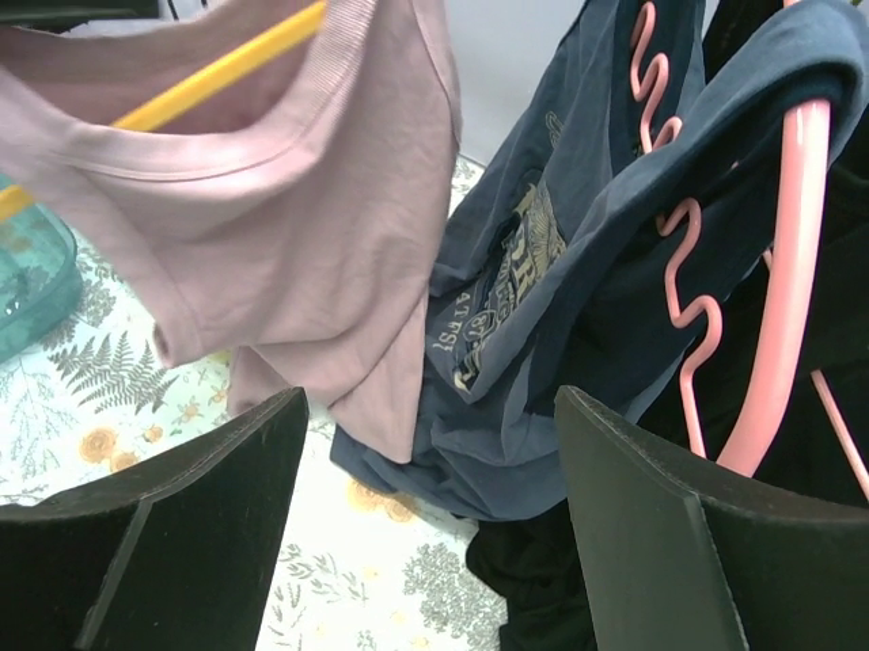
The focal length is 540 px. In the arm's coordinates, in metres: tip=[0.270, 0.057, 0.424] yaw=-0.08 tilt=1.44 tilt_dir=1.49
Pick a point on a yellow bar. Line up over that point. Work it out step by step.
Yellow bar: at (293, 30)
Where the gripper would land: (425, 586)
Gap right in the image ≈ -0.075 m
Gap up in the image ≈ 0.223 m
Image right, in the arm's axes = (cos(yaw), sin(yaw)) = (cos(-0.08), sin(-0.08)) = (0.997, -0.080)
Image up, in the arm's axes = (-sin(yaw), cos(yaw)) = (0.080, 0.997)
Move = gap right × image right + gap up × image up = -0.075 × (0.997, -0.080) + 0.223 × (0.080, 0.997) = (-0.057, 0.228) m
New position = tip + move = (0.270, 0.057) + (-0.057, 0.228) = (0.213, 0.285) m
Distance to move = √((-0.057)² + 0.228²) = 0.235 m
Already lined up (within 0.02 m)? 0.235 ≥ 0.02, so no
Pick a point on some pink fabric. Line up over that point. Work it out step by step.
Pink fabric: at (273, 224)
Where the gripper would land: (425, 586)
Gap right in the image ≈ -0.104 m
Gap up in the image ≈ 0.181 m
Image right, in the arm's axes = (cos(yaw), sin(yaw)) = (cos(-0.08), sin(-0.08)) = (0.997, -0.080)
Image up, in the arm's axes = (-sin(yaw), cos(yaw)) = (0.080, 0.997)
Move = gap right × image right + gap up × image up = -0.104 × (0.997, -0.080) + 0.181 × (0.080, 0.997) = (-0.089, 0.189) m
New position = tip + move = (0.270, 0.057) + (-0.089, 0.189) = (0.181, 0.246) m
Distance to move = √((-0.089)² + 0.189²) = 0.209 m
Already lined up (within 0.02 m)? 0.209 ≥ 0.02, so no
